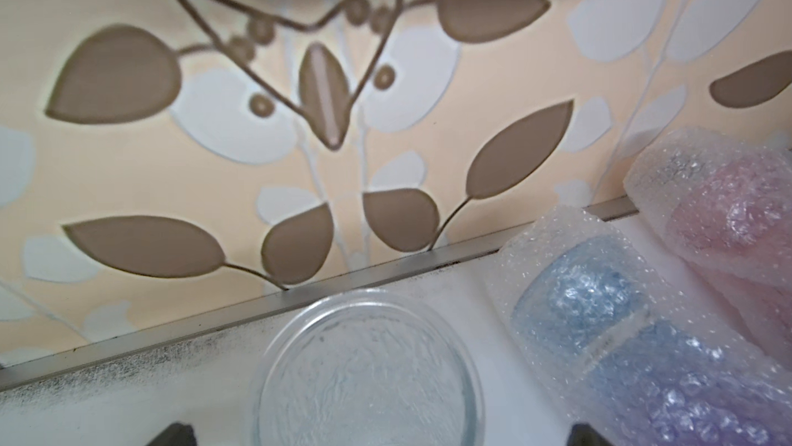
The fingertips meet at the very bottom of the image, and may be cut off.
Report the distance the purple vase at pixel (x=684, y=390) lies ahead of the fingertips along the gripper's heading. Reply in plain English.
Along where the gripper points, the separation between its tips and the purple vase at pixel (x=684, y=390) is 3.0 inches.

Sideways, where's the purple vase at pixel (x=684, y=390) compared to the fingertips? Reply in plain English.
Laterally, the purple vase at pixel (x=684, y=390) lies away from the gripper tips by 6.2 inches to the right.

Along the tool's pointing axis, how far past the tip is the pink vase at pixel (x=773, y=222)? Reply in plain English.
Only counting the approach direction, the pink vase at pixel (x=773, y=222) is forward of the fingertip plane by 7.1 inches.

Could you tell me how far to the left or right the pink vase at pixel (x=773, y=222) is from the fingers? Reply in plain English.
The sideways correction needed to align the end effector with the pink vase at pixel (x=773, y=222) is 11.2 inches to the right.

